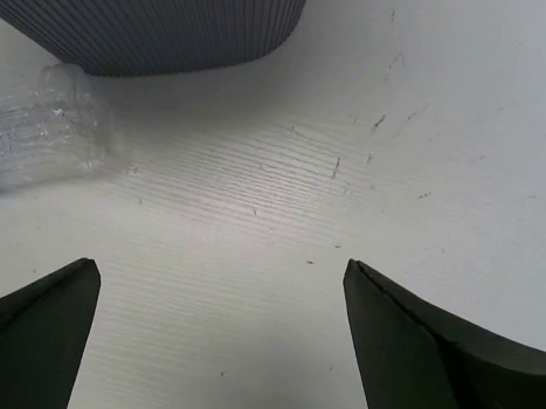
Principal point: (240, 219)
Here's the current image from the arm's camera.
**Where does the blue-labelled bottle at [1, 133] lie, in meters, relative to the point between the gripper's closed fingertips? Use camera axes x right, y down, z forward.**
(-0.169, -0.080, 0.185)

